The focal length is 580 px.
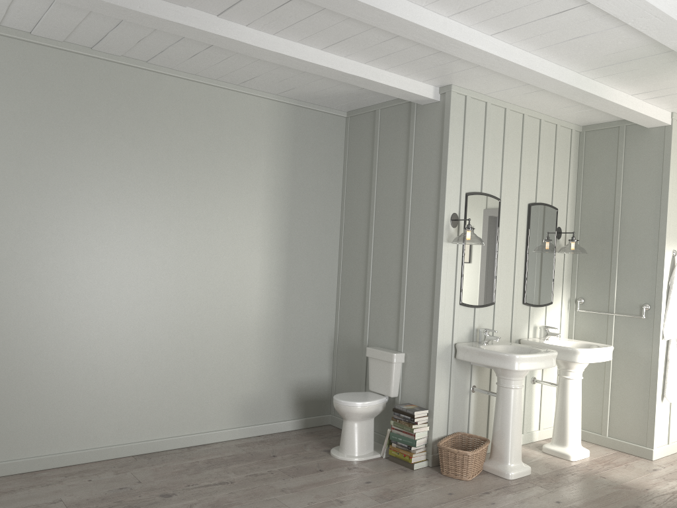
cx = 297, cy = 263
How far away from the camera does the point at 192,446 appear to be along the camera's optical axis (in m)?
4.42

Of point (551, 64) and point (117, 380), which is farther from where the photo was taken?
point (117, 380)

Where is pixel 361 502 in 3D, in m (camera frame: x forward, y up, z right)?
(3.57, -1.46, 0.39)

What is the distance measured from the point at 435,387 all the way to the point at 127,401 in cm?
221

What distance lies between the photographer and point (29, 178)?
12.1 feet

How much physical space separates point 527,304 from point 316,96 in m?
2.44

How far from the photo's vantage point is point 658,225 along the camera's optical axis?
15.5ft

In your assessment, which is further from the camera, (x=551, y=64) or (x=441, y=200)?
(x=441, y=200)

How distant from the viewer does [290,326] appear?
4924 mm

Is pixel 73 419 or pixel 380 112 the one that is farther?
pixel 380 112

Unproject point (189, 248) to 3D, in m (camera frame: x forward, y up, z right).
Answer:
(4.36, 0.11, -0.81)

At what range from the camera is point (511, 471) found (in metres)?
4.09

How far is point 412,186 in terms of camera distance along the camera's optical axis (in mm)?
4517

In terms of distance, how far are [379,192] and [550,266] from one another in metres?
1.64

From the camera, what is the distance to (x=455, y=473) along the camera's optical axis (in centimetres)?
404

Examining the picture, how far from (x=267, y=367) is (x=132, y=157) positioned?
6.46 ft

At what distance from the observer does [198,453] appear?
14.0ft

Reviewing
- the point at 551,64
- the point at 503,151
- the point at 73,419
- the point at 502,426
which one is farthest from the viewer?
the point at 503,151

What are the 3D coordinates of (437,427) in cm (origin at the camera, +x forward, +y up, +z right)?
(428, -120, 102)

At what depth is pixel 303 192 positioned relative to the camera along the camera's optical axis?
495cm

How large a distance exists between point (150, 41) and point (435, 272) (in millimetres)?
2512

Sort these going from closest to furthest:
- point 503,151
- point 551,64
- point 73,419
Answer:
1. point 551,64
2. point 73,419
3. point 503,151

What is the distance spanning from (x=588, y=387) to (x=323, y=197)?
2.86 meters
